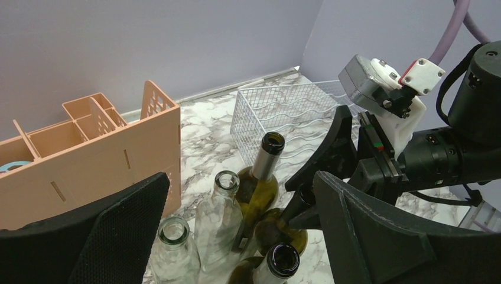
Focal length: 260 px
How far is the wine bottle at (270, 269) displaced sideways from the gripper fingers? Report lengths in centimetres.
2.2 cm right
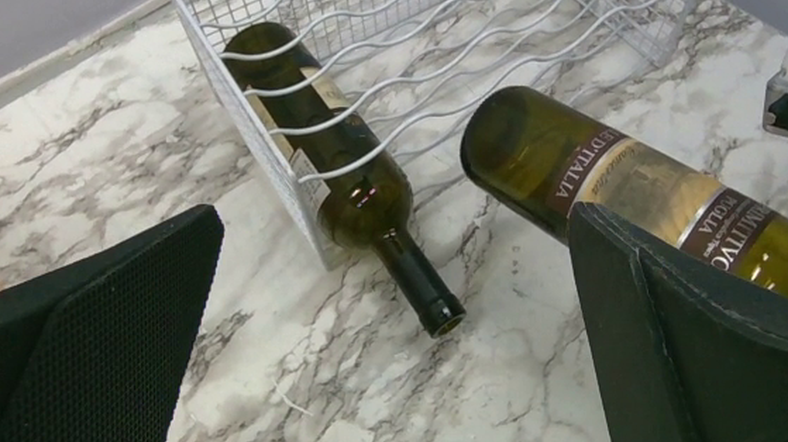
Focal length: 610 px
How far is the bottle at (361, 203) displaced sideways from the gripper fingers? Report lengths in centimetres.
3.4 cm left
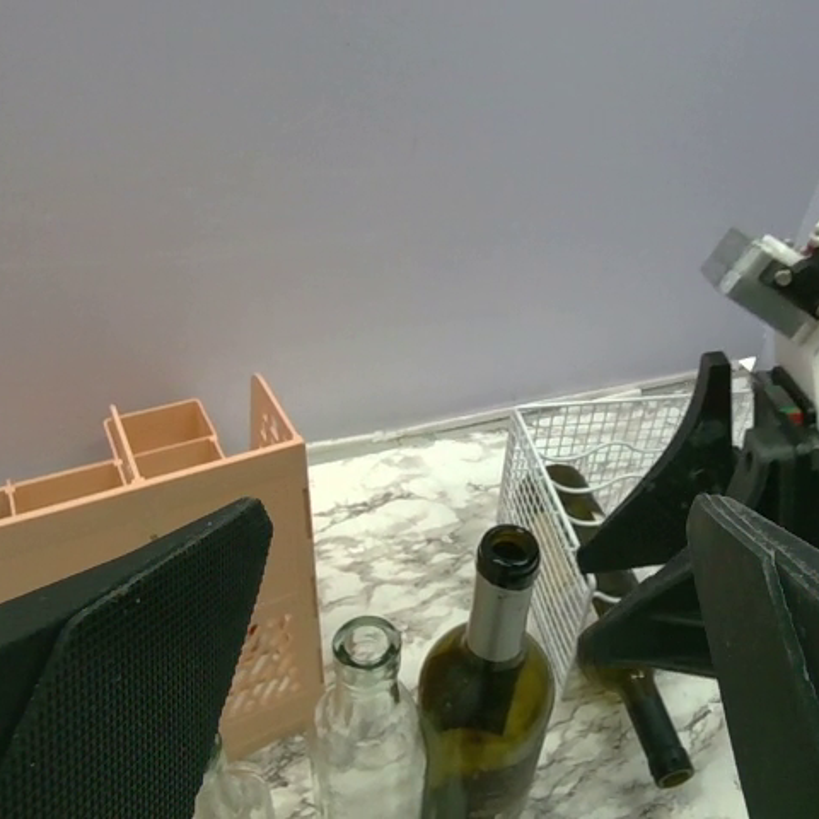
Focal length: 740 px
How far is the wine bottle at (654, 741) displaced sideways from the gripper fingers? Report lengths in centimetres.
10.7 cm right
